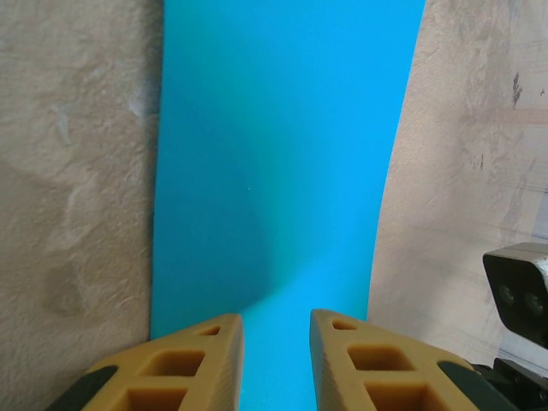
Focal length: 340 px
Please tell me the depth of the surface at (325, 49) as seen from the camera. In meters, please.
Approximately 0.095 meters.
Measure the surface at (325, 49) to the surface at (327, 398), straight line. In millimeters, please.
Approximately 89 millimeters.
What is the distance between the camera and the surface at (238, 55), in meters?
Approximately 0.075 meters.
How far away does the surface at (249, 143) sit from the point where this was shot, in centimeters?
Approximately 8.4 centimeters.
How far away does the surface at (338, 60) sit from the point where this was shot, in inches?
Approximately 3.9 inches.
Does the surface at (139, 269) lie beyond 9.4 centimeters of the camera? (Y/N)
N.
